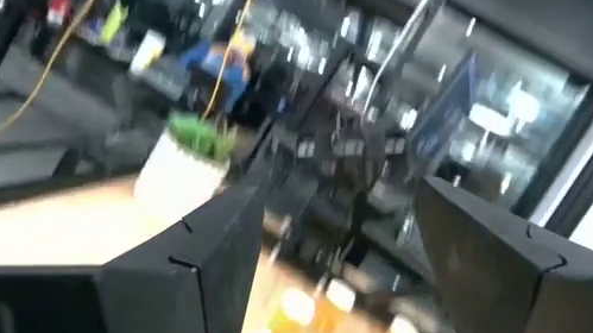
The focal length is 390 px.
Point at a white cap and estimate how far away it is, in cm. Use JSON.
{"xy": [340, 293], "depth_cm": 63.6}
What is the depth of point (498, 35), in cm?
262.1
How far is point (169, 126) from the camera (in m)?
0.687
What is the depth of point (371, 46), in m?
2.657
